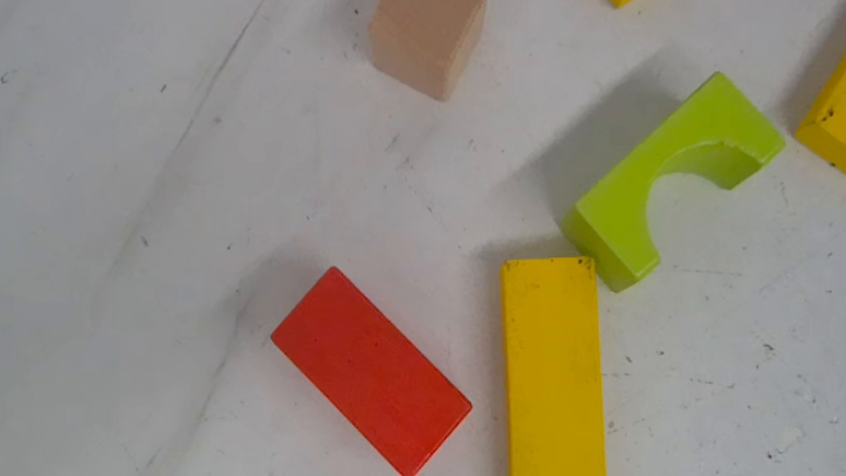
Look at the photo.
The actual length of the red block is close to 5.8 centimetres.
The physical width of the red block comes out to 2.9 centimetres.
